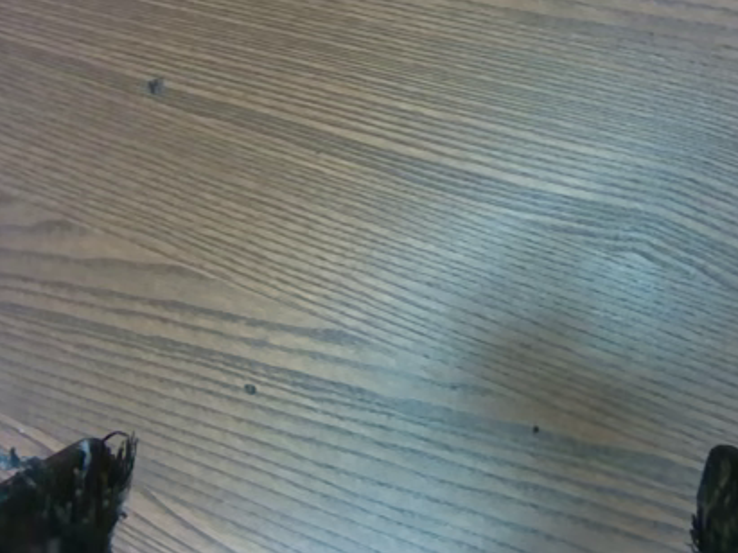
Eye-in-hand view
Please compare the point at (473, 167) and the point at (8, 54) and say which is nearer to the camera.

That's the point at (473, 167).

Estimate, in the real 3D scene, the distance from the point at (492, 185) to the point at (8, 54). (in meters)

Around 0.311 m.

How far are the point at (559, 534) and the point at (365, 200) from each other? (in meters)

That's roughly 0.183 m.

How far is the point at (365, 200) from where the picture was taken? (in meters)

I'd say 0.296 m.

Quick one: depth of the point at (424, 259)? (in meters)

Roughly 0.285 m from the viewpoint.

